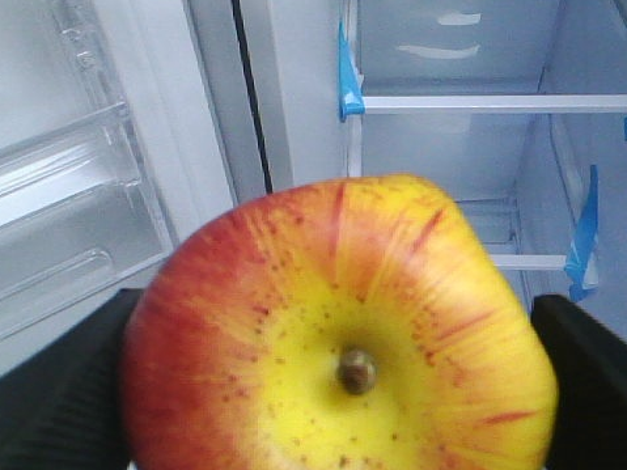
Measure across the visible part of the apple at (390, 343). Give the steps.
True size: about 6.1 cm
Edges: (125, 343), (539, 343)
Size in the image = 539 - 125 = 414 px
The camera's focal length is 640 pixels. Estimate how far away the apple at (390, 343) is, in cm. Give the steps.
Distance = focal length * true size / size in the image = 640 * 6.1 / 414 = 9.4 cm
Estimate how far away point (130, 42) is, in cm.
27.3
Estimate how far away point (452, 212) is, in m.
0.103
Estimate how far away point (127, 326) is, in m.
0.097
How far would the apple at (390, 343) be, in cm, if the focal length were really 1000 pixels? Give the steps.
Distance = focal length * true size / size in the image = 1000 * 6.1 / 414 = 14.7 cm
